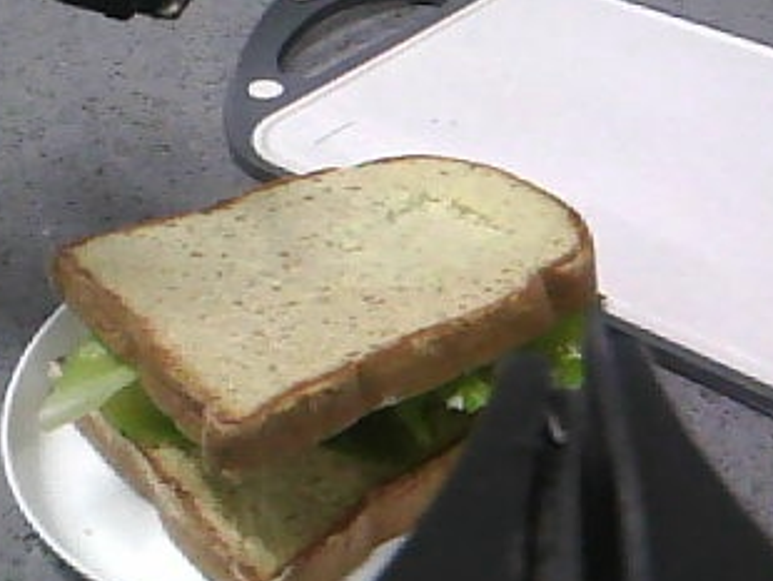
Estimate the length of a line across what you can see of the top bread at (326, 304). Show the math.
Actual size ≈ 13.8 cm
Edges: (132, 364), (585, 226)
Size in the image = √((585 − 132)² + (364 − 226)²) = 474 px
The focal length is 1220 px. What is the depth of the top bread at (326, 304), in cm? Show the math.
Distance = focal length × actual size / size in the image = 1220 × 13.8 / 474 = 35.5 cm
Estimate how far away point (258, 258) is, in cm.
36.6
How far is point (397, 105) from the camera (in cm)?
55.9
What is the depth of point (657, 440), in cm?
9.3
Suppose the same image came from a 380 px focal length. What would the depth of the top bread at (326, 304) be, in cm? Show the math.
Distance = focal length × actual size / size in the image = 380 × 13.8 / 474 = 11.1 cm
